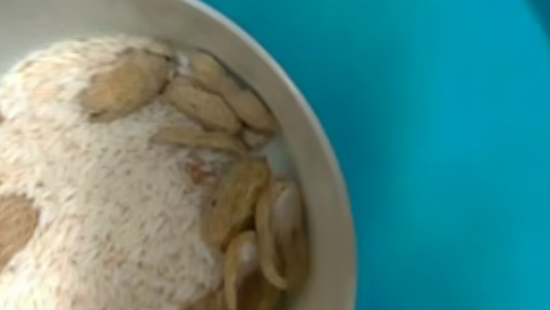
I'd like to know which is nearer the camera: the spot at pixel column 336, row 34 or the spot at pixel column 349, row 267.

The spot at pixel column 349, row 267.

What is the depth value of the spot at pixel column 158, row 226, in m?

0.166 metres.

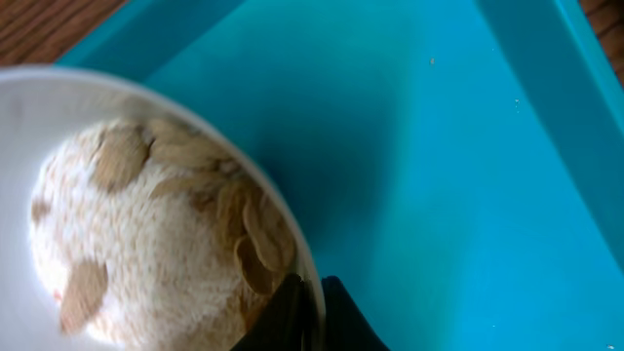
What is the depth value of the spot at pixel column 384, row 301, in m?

0.116 metres.

